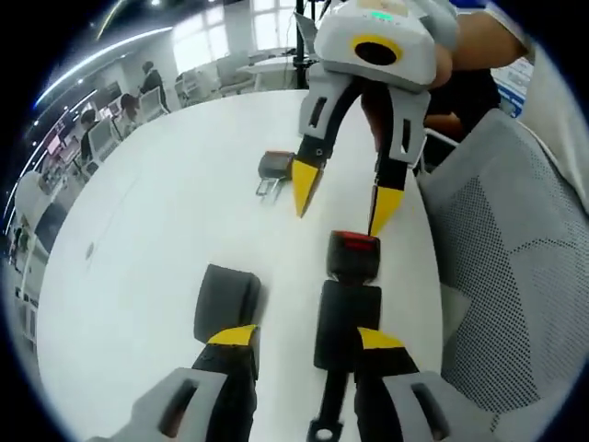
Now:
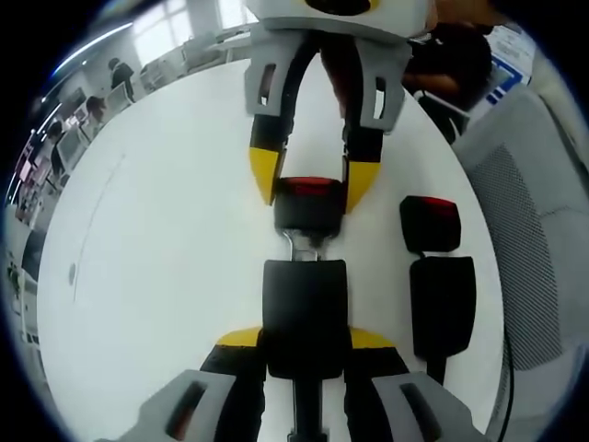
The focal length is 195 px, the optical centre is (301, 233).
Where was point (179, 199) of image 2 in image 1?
[180, 213]
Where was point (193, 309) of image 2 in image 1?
[171, 287]
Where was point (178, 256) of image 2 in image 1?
[170, 252]
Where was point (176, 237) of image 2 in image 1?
[172, 239]
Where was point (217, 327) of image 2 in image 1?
[182, 301]
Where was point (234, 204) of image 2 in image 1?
[213, 224]
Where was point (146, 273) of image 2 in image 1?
[148, 259]
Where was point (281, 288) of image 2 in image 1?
[216, 278]
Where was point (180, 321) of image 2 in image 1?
[161, 293]
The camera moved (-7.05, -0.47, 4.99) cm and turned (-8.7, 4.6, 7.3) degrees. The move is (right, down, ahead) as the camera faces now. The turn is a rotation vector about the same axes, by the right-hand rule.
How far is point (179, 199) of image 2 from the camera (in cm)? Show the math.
In image 1: (180, 213)
Lens distortion: too large to triangulate
Depth by eye ≈ 16.5 cm
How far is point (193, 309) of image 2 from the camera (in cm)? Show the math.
In image 1: (171, 287)
Lens distortion: too large to triangulate
Depth by eye ≈ 12.1 cm
